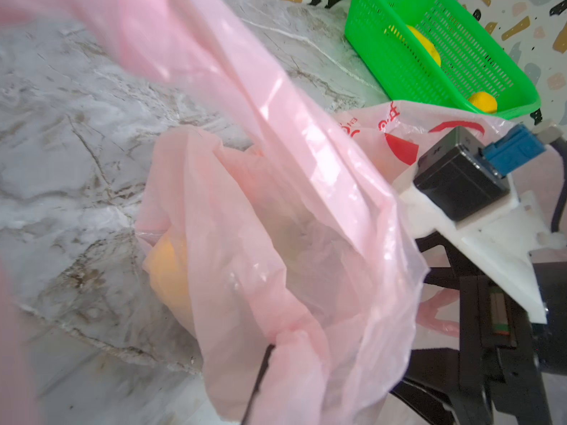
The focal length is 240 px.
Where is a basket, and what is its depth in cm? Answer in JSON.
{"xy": [478, 68], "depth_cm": 50.0}
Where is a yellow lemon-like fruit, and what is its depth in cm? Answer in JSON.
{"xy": [482, 99], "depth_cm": 45.2}
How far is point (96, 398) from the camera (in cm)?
17.6
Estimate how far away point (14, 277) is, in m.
0.188
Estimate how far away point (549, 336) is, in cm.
11.8
